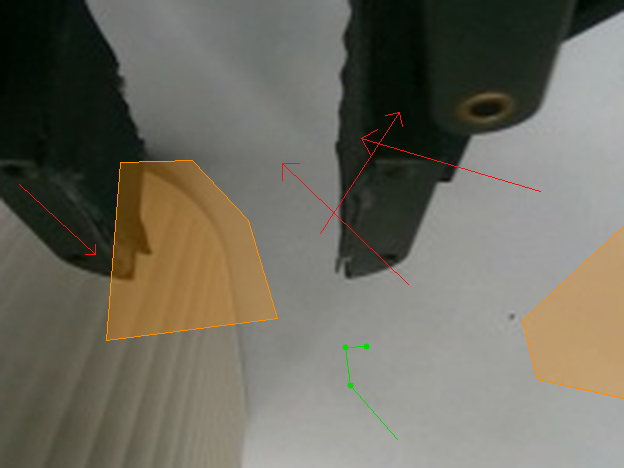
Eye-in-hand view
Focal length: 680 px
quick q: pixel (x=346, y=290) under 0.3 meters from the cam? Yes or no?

Yes.

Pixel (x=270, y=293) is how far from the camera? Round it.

0.17 meters.

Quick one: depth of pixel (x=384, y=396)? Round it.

0.18 meters.

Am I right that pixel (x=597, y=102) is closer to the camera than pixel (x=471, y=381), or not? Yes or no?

Yes.

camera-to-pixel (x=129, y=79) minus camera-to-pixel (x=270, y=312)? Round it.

-0.03 meters.

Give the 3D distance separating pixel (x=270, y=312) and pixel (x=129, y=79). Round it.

0.06 meters.

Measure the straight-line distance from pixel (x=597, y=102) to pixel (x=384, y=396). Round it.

0.09 meters.

